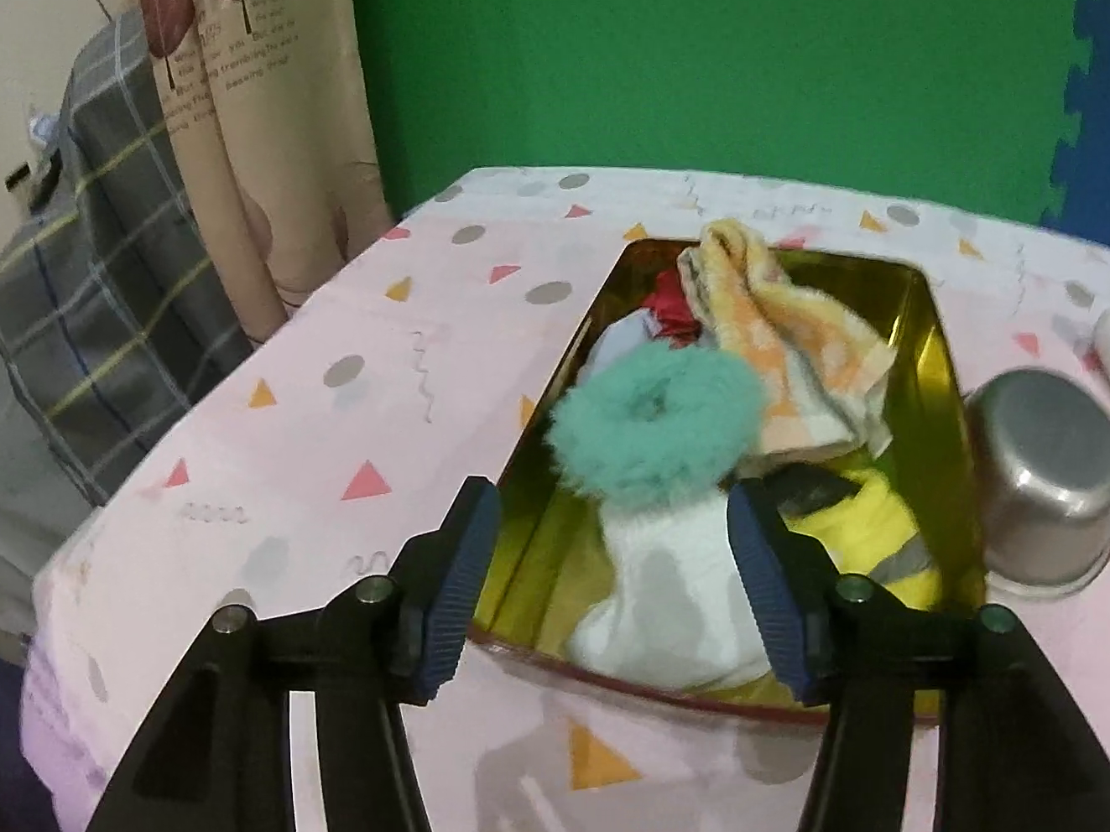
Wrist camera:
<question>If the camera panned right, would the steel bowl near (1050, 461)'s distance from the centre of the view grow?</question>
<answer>no</answer>
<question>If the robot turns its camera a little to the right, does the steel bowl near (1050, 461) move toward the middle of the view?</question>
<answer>yes</answer>
